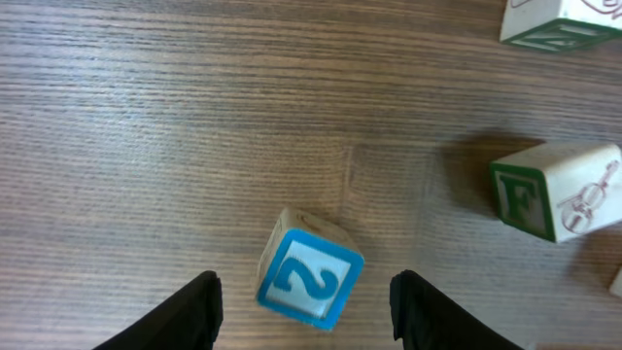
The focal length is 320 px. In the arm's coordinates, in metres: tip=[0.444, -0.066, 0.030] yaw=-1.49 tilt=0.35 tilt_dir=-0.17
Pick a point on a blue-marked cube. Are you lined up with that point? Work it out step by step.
Blue-marked cube: at (312, 262)
Where the gripper would land: (306, 273)
Gap right in the picture ≈ 0.001 m
Gap up in the picture ≈ 0.004 m
Picture right, in the arm's axes = (cos(yaw), sin(yaw)) = (cos(-1.49), sin(-1.49)) = (0.081, -0.997)
Picture up, in the arm's axes = (-sin(yaw), cos(yaw)) = (0.997, 0.081)
Move = gap right · picture right + gap up · picture up = 0.001 · (0.081, -0.997) + 0.004 · (0.997, 0.081) = (0.004, -0.001) m
Target = tip + move = (0.444, -0.066) + (0.004, -0.001) = (0.448, -0.067) m
Length of the move = √(0.004² + (-0.001)²) = 0.004 m
Lined up (within 0.02 m)? 0.004 < 0.02, so yes
